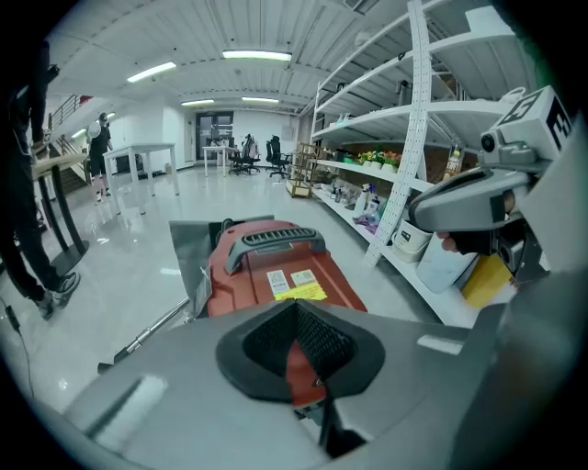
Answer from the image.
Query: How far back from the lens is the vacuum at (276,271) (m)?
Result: 0.178
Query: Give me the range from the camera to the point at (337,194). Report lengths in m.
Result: 1.447
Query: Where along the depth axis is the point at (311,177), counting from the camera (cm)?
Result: 210.2
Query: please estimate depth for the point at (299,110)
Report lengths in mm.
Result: 4348
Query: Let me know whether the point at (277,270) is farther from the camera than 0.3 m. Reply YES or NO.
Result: NO
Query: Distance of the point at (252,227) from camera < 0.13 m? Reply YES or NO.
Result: NO
